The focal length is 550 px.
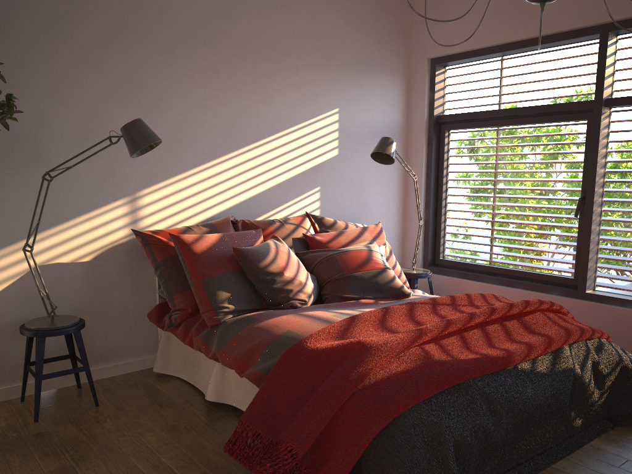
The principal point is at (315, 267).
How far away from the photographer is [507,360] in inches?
98.0

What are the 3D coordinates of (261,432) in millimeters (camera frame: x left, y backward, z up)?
(228, -2282, -693)

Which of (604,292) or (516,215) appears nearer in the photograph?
(604,292)

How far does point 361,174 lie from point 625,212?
2.06m

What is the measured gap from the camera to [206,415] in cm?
302

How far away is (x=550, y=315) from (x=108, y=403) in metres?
2.59

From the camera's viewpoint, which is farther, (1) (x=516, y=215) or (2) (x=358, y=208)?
(2) (x=358, y=208)

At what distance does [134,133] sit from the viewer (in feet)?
9.37

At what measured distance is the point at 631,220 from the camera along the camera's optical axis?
12.7 feet

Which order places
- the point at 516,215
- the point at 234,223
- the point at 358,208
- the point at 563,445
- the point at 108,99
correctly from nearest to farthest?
1. the point at 563,445
2. the point at 108,99
3. the point at 234,223
4. the point at 516,215
5. the point at 358,208

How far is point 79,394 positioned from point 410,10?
415cm

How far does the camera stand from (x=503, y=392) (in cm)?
234

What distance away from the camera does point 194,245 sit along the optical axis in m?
3.24

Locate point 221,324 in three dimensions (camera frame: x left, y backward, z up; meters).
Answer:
(0.54, -3.11, -0.33)

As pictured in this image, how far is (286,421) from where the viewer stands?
2.25m

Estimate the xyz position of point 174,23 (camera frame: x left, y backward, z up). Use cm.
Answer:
(93, -357, 159)

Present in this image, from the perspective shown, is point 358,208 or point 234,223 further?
point 358,208

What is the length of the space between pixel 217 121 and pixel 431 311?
6.73ft

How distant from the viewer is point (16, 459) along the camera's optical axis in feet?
8.36

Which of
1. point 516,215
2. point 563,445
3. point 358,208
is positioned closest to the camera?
point 563,445

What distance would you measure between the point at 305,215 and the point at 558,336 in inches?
82.4

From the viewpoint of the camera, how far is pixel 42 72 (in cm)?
312

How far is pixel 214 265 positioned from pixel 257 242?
506 mm
